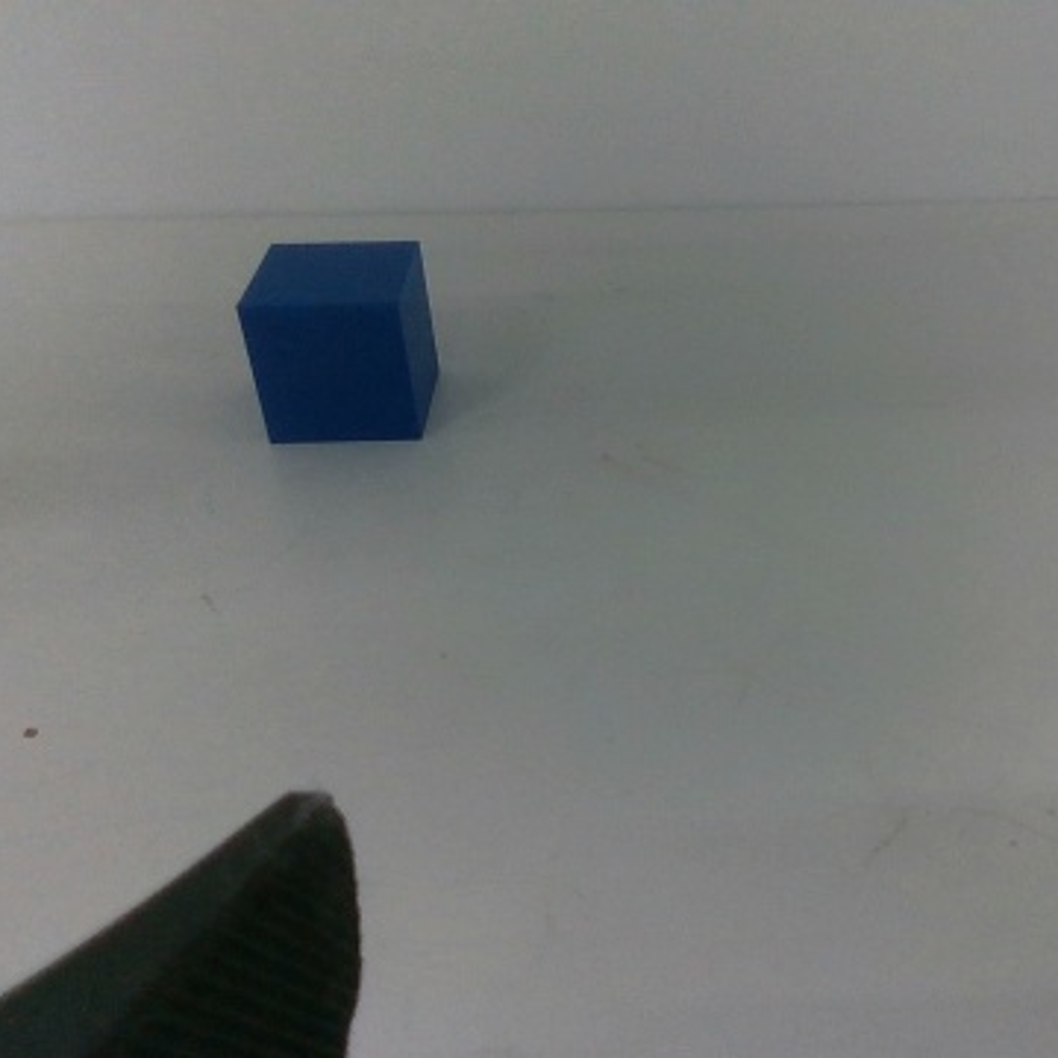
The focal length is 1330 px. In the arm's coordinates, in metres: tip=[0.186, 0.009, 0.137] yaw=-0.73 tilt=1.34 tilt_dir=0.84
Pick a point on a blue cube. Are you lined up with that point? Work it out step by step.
Blue cube: pixel (336, 339)
Where the gripper would land, going straight down: below the picture
Offset right in the picture ≈ -0.123 m
Offset up in the picture ≈ 0.313 m
Picture right, in the arm's axes = (cos(yaw), sin(yaw)) = (cos(-0.73), sin(-0.73)) = (0.745, -0.667)
Picture up, in the arm's axes = (-sin(yaw), cos(yaw)) = (0.667, 0.745)
Move = offset right × picture right + offset up × picture up = -0.123 × (0.745, -0.667) + 0.313 × (0.667, 0.745) = (0.117, 0.315) m
New position = tip + move = (0.186, 0.009) + (0.117, 0.315) = (0.303, 0.324) m
Length of the move = √(0.117² + 0.315²) = 0.336 m
Lined up (within 0.02 m)? 0.336 ≥ 0.02, so no
